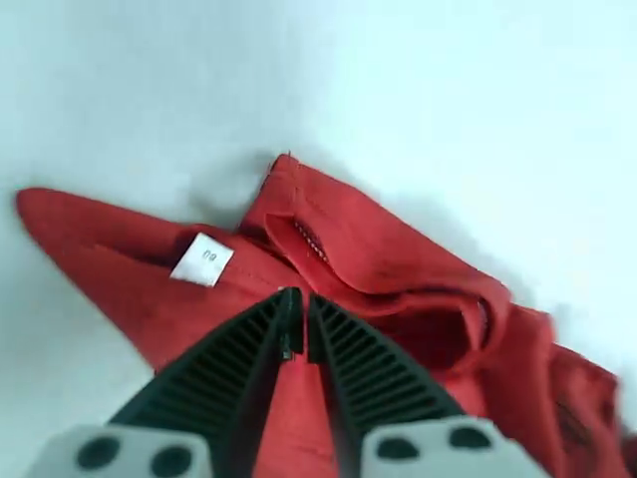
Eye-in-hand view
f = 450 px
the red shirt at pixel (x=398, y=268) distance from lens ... 0.177 m.
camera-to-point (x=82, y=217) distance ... 0.170 m.
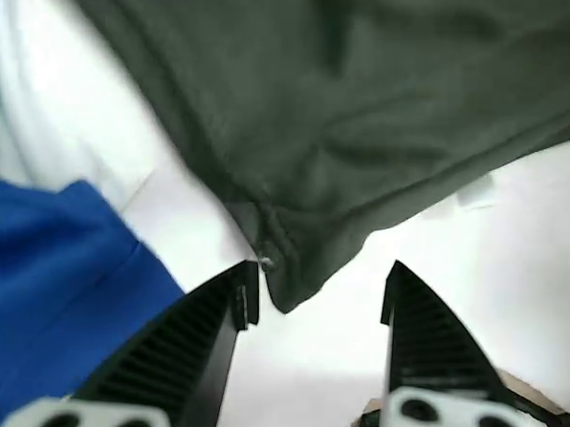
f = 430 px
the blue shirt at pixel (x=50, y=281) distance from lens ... 0.139 m.
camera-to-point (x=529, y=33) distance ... 0.157 m.
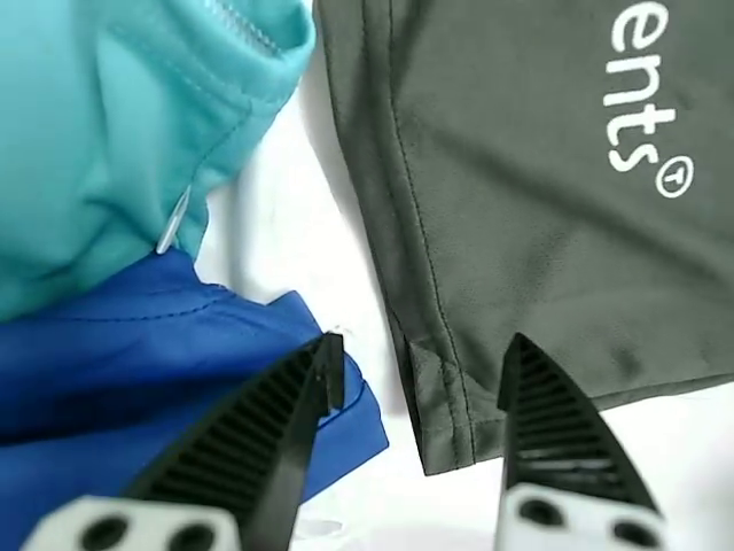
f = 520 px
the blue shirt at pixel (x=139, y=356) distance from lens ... 0.137 m.
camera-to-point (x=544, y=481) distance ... 0.081 m.
